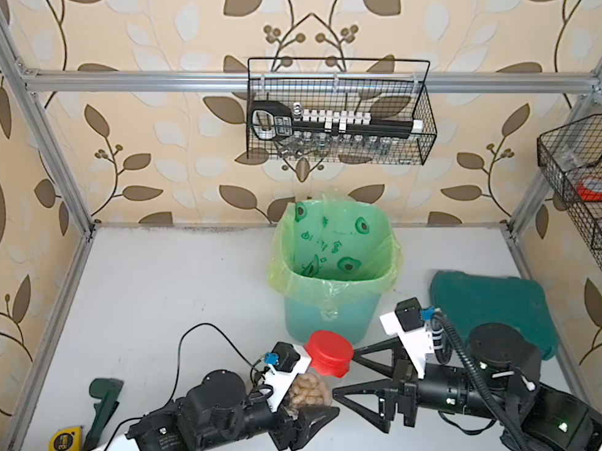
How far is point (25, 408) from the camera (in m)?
0.955
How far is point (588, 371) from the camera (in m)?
0.995
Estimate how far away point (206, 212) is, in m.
1.224
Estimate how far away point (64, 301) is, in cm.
113.6
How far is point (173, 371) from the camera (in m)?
0.641
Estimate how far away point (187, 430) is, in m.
0.580
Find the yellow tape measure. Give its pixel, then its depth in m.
(65, 442), 0.842 m
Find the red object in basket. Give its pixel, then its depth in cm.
(589, 189), 81.7 cm
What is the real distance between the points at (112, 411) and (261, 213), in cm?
62.0
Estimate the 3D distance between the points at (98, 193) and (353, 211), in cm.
67.8
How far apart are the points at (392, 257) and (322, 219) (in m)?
0.187
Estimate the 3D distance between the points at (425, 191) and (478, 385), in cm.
82.9
